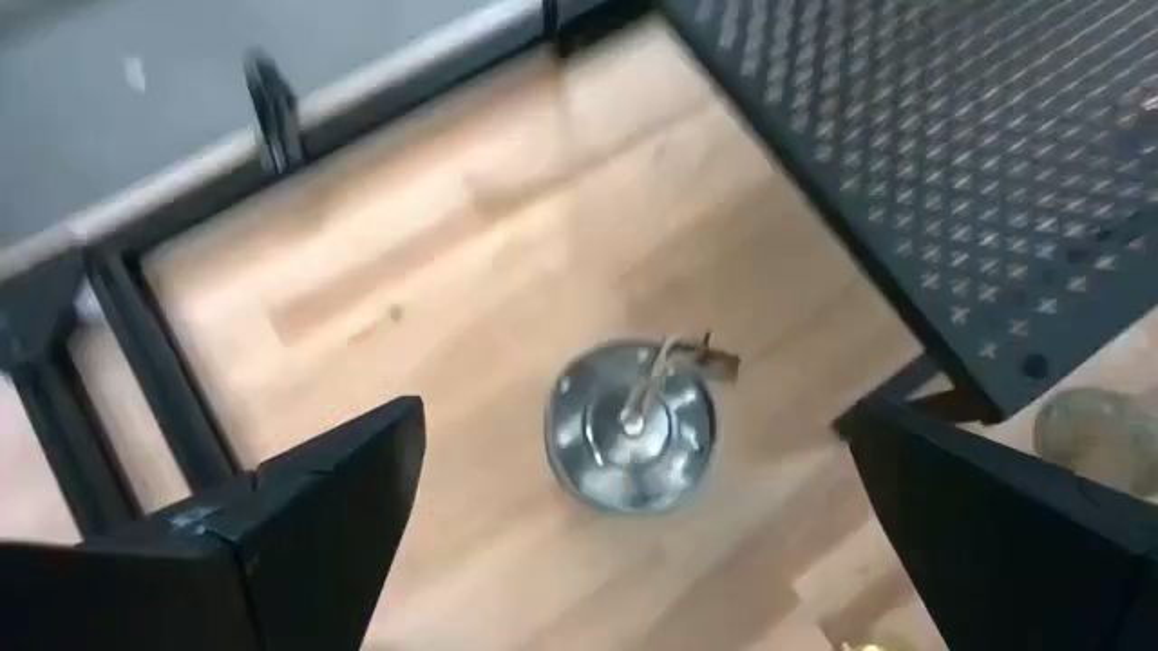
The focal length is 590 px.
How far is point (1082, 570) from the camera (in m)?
0.061
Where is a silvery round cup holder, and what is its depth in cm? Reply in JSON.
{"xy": [630, 427], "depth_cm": 30.6}
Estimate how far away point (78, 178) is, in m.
0.375
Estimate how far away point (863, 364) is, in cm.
40.9
